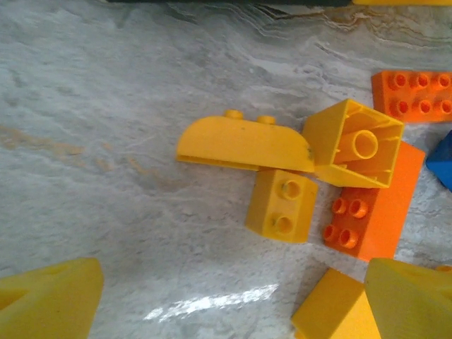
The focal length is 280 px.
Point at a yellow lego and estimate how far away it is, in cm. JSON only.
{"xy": [354, 139], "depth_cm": 12.2}
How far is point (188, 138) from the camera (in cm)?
11.6
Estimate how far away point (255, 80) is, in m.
0.157
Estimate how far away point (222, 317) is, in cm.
14.7
